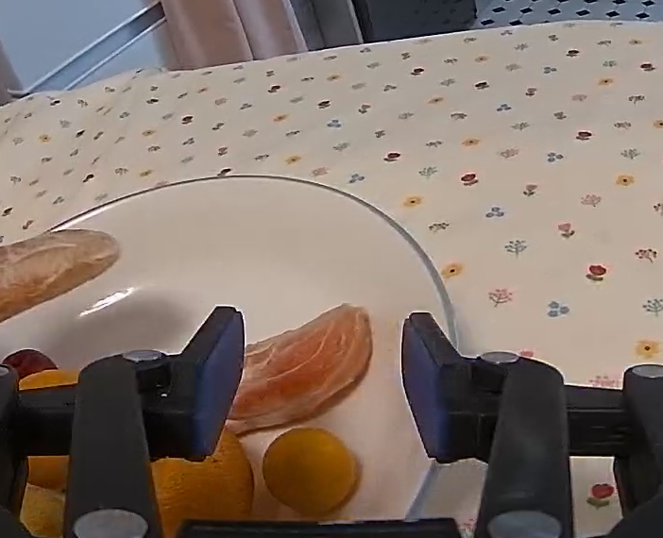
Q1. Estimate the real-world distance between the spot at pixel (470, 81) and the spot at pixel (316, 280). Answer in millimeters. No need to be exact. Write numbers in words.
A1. one hundred seventy-seven millimetres

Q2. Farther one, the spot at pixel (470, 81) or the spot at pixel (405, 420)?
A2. the spot at pixel (470, 81)

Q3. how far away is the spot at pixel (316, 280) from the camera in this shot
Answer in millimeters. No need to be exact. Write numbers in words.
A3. two hundred forty-one millimetres

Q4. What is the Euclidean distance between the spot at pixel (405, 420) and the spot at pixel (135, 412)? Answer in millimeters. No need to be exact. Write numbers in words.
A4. one hundred seven millimetres

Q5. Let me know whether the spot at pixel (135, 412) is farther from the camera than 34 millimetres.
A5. yes

